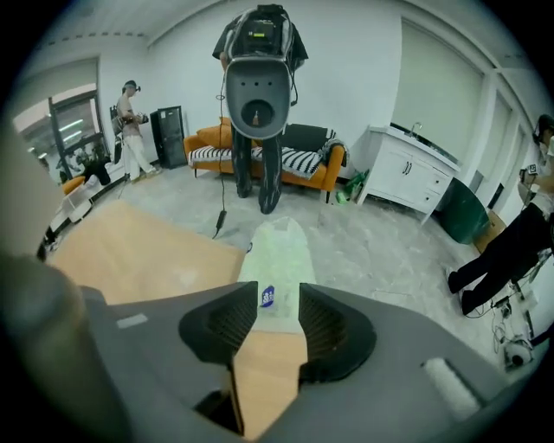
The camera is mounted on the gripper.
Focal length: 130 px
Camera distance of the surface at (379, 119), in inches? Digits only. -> 39.1
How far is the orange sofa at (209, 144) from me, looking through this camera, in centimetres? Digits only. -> 112.5
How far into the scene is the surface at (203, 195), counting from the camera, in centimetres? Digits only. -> 118.4
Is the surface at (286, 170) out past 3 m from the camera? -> no
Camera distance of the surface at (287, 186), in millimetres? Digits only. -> 1398
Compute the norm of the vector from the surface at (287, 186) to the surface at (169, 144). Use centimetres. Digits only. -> 209.0
